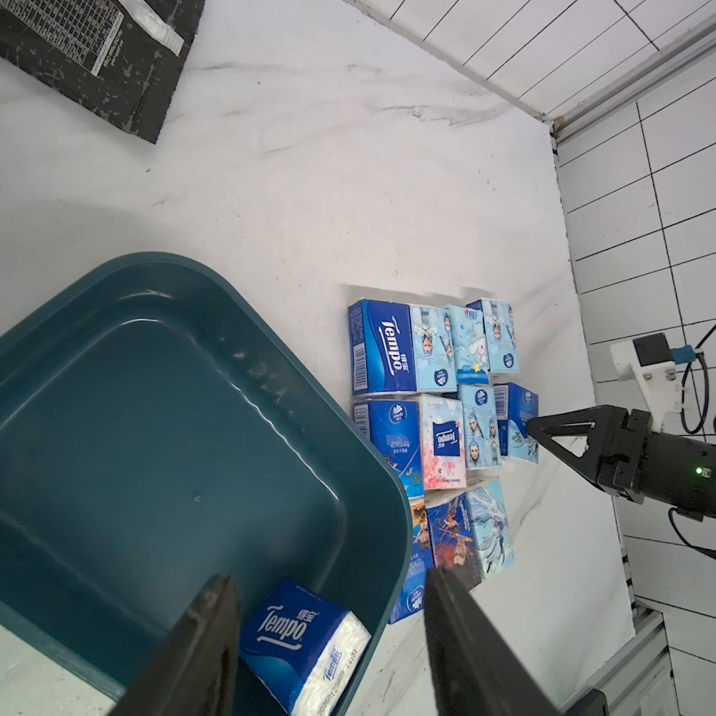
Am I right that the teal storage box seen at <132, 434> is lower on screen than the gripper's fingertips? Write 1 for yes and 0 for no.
0.
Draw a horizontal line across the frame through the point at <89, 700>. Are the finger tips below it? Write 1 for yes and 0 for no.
0.
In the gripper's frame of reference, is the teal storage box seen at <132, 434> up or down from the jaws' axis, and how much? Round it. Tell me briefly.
Go 2 inches down.
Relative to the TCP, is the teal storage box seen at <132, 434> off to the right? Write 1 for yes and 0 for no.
0
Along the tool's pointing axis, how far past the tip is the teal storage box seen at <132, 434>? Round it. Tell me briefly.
About 5 inches.
